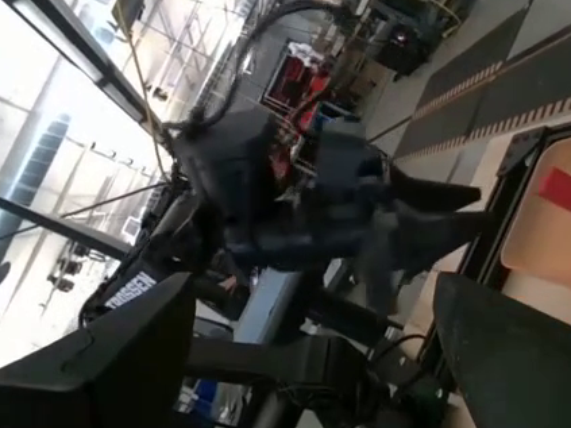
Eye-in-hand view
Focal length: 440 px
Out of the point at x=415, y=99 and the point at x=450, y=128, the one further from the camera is the point at x=415, y=99.
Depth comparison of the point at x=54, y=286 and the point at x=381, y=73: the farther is the point at x=381, y=73.
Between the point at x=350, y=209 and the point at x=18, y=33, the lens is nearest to the point at x=350, y=209.
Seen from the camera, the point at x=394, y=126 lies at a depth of 15.1 feet.
